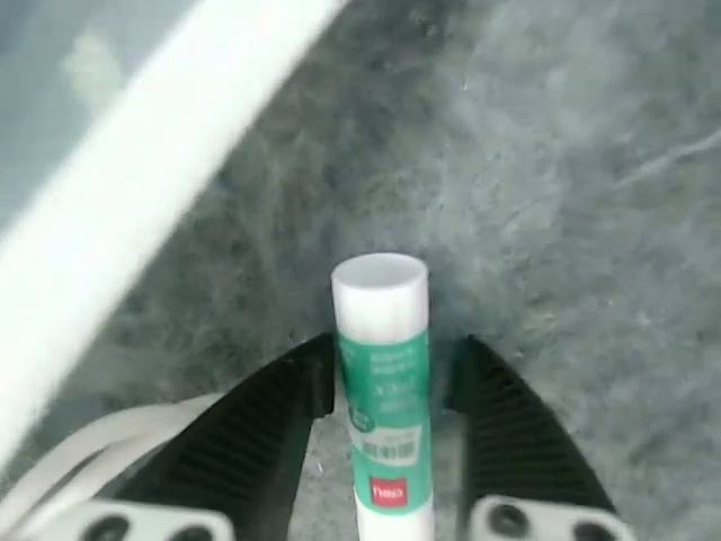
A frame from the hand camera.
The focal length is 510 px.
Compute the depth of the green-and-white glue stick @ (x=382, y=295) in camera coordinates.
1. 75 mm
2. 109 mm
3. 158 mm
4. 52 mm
2
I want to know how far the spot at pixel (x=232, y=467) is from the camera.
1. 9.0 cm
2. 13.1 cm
1
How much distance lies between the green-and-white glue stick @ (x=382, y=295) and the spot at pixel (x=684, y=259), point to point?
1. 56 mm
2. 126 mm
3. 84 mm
3
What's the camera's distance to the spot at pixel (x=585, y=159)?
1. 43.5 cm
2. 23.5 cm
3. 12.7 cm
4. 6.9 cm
3
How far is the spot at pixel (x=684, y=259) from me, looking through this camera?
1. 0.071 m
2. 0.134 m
2
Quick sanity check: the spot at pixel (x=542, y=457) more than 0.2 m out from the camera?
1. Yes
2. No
2
